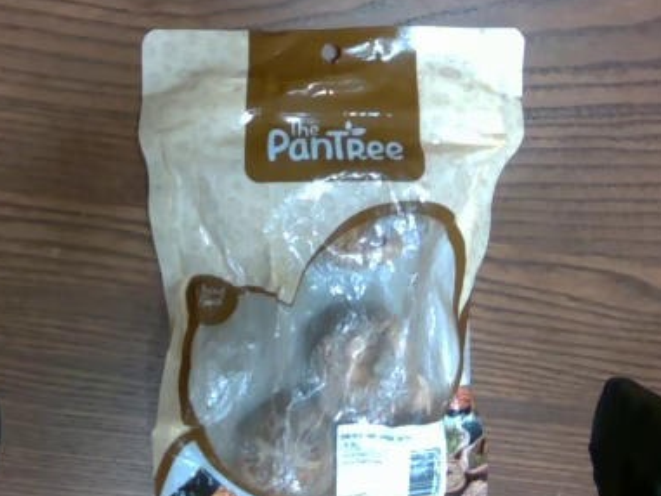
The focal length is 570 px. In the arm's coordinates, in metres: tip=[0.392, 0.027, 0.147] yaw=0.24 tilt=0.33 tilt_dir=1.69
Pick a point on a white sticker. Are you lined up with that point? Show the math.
White sticker: pixel (392, 462)
Spot straight below the gripper: (270, 253)
Error right in the image ≈ 0.051 m
Error up in the image ≈ -0.089 m
Image right, in the arm's axes = (cos(yaw), sin(yaw)) = (cos(0.24), sin(0.24)) = (0.971, 0.238)
Image up, in the arm's axes = (-sin(yaw), cos(yaw)) = (-0.238, 0.971)
Move = error right × image right + error up × image up = 0.051 × (0.971, 0.238) + (-0.089) × (-0.238, 0.971) = (0.071, -0.074) m
Target = tip + move = (0.392, 0.027) + (0.071, -0.074) = (0.463, -0.047) m
Length of the move = √(0.071² + (-0.074)²) = 0.103 m
Lined up (within 0.02 m)? 0.103 ≥ 0.02, so no
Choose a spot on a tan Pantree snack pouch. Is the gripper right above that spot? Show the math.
Tan Pantree snack pouch: pixel (330, 137)
Spot straight below the gripper: (270, 253)
Error right in the image ≈ 0.024 m
Error up in the image ≈ 0.046 m
Image right, in the arm's axes = (cos(yaw), sin(yaw)) = (cos(0.24), sin(0.24)) = (0.971, 0.238)
Image up, in the arm's axes = (-sin(yaw), cos(yaw)) = (-0.238, 0.971)
Move = error right × image right + error up × image up = 0.024 × (0.971, 0.238) + 0.046 × (-0.238, 0.971) = (0.012, 0.050) m
Target = tip + move = (0.392, 0.027) + (0.012, 0.050) = (0.404, 0.077) m
Length of the move = √(0.012² + 0.050²) = 0.051 m
Lined up (within 0.02 m)? 0.051 ≥ 0.02, so no
